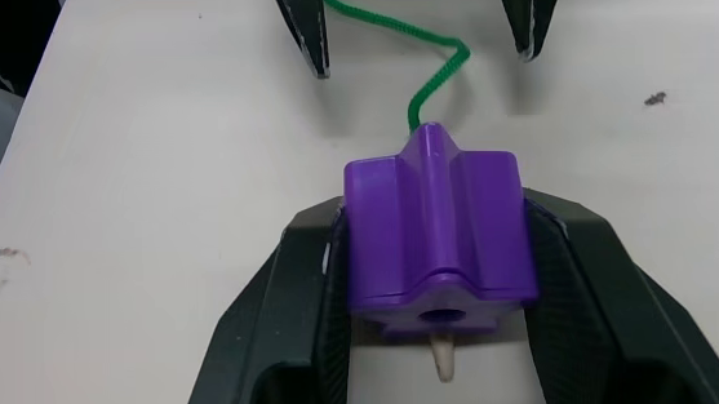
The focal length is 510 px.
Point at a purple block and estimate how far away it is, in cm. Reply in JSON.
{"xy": [439, 242], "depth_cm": 7.3}
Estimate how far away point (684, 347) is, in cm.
5.9
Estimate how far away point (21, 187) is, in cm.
10.8
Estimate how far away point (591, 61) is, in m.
0.133
